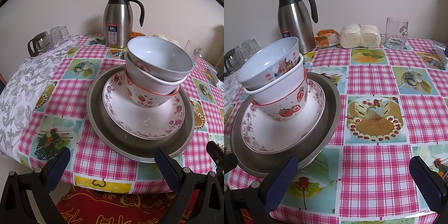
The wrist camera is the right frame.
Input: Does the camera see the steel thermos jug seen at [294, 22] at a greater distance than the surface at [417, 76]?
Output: yes
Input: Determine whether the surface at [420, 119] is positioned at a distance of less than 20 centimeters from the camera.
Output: no
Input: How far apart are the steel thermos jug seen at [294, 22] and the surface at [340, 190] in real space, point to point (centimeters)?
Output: 50.5 centimeters
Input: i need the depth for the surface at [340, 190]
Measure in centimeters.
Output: 18.2 centimeters
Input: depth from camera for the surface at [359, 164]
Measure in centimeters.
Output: 20.6 centimeters
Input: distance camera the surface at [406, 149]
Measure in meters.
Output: 0.207 meters
